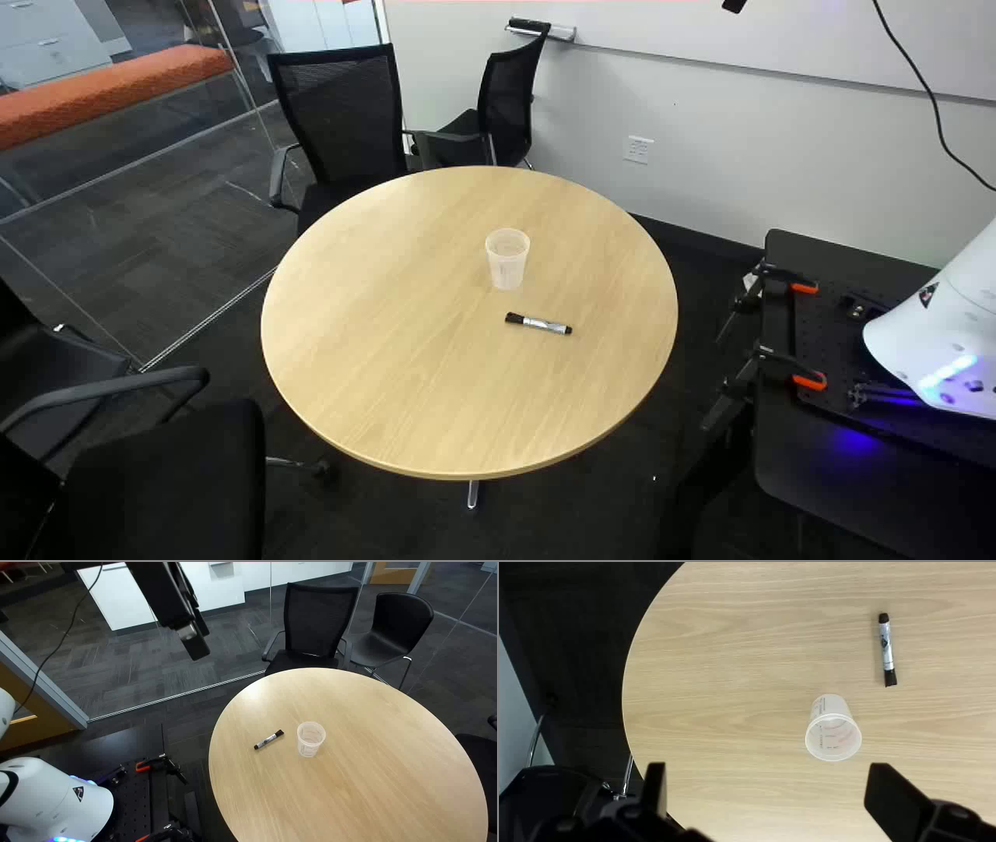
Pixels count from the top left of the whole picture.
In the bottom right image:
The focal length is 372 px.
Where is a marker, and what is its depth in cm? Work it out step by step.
Location: (885, 647)
Edge pixels: (882, 612), (891, 685)
Apparent size = sqrt((891 - 882)^2 + (685 - 612)^2) = 74 px
True size ≈ 13.3 cm
Depth = focal length * true size / apparent size = 372 * 13.3 / 74 = 66.9 cm
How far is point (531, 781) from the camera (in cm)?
144.2
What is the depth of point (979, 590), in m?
0.573
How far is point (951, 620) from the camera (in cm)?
60.4
